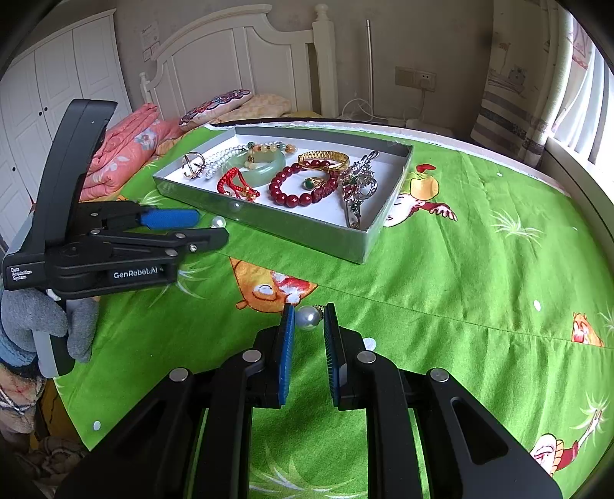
Give me the direct distance from the tray near (307,233) to the spot at (290,438). Answer in centimetres. Leave out the unit.
Answer:
13.3
How far does the spot at (471,199) sit from the spot at (337,203) (centimetres)? Leave out the unit.
Answer:
15.4
Depth to the spot at (290,438), please. Answer in centimetres. Leave out the unit.
Answer:
9.3
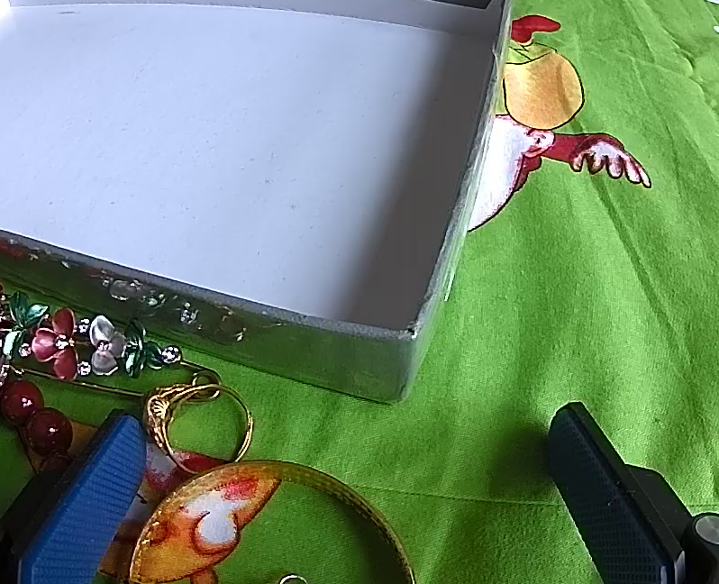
Give me the direct distance from the flower hairpin near (57,342) to the spot at (605,60). Answer in centimetres. Leave out the unit.
Answer:
23.2
How far does the spot at (168,424) sit from the spot at (97,308) (centimetres)? Leave out the unit.
Answer:
3.4
Depth to the flower hairpin near (57,342), please. Answer in centimetres. Leave out the unit.
Answer:
11.8
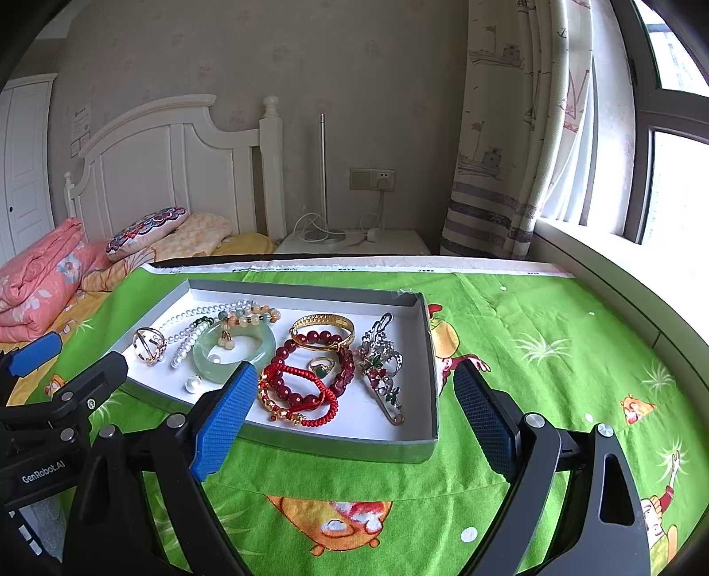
Give me the direct distance from the green cartoon cloth near (554,336) to the shallow grey tray near (427,336). Answer in centimetres. Leave out the unit.
Answer:
17.2
How far does the silver brooch near (381,359) sit from the spot at (562,214) (centimetres)? Leave out the unit.
Answer:
65.6
Depth to the green cartoon cloth near (554,336), please. Answer in centimetres. Leave out the unit.
Answer:
25.2
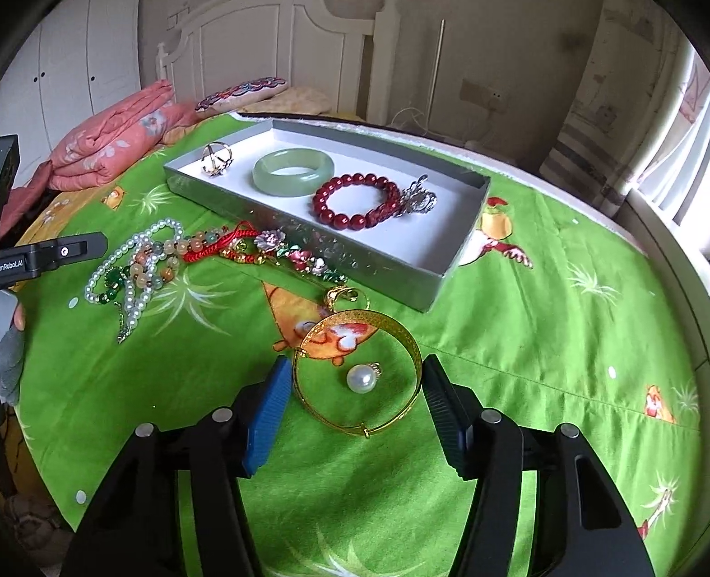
Give me the direct distance from the shallow grey cardboard tray near (311,230) to the spot at (252,104). Answer in centimetres. Leave out the unit.
Answer:
92.8
How far does the green cartoon-print cloth near (536,356) sit from the single white pearl pendant near (360,378) (centimetres)? Leave out the unit.
Answer:
11.0
Depth to the single white pearl pendant near (360,378), please. Answer in centimetres. Leave out the unit.
Answer:
12.0
